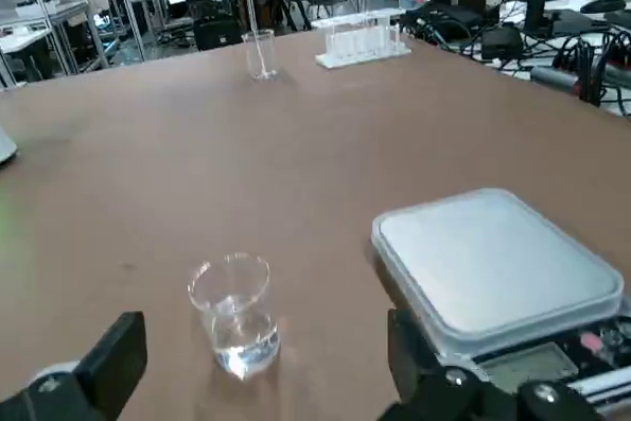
With respect to the gripper tips, the lateral displacement of the balance @ (514, 304) is 16.0 centimetres to the right.
For the fingertips to be even with the balance @ (514, 304), the arm must advance 11.8 centimetres.
